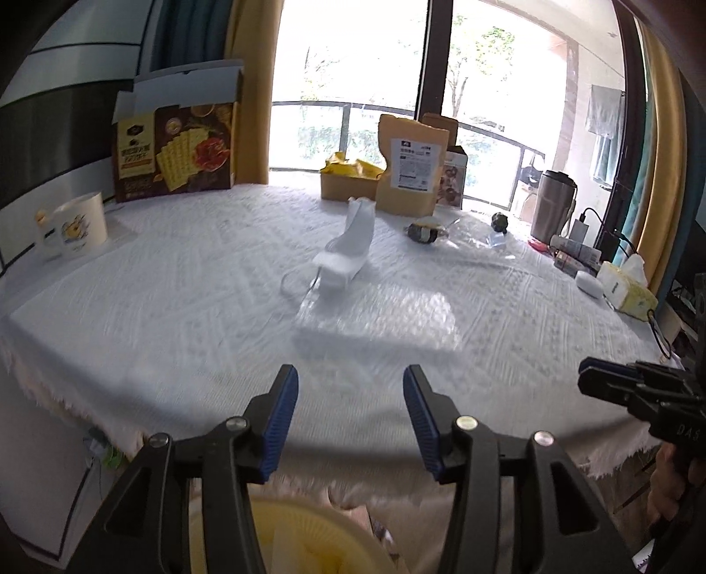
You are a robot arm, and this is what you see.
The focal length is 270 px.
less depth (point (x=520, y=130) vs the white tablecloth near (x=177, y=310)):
white tablecloth near (x=177, y=310)
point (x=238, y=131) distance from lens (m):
0.539
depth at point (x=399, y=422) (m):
0.146
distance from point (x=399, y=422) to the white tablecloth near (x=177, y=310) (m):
0.199
